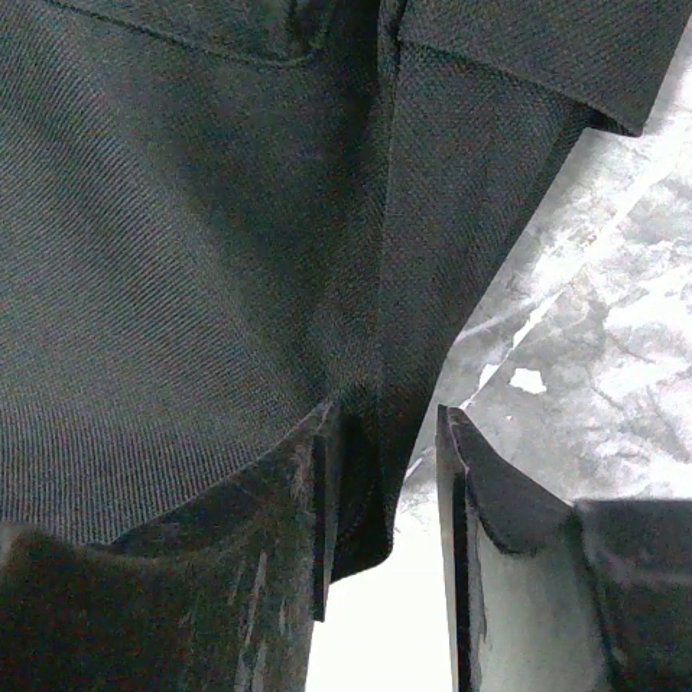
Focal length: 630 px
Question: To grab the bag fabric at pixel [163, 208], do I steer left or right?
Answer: Left.

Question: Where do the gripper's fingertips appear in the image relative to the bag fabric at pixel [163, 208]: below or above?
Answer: Below.

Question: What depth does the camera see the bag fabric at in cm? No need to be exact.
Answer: 14 centimetres.

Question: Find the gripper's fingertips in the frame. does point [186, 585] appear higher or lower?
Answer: Lower.

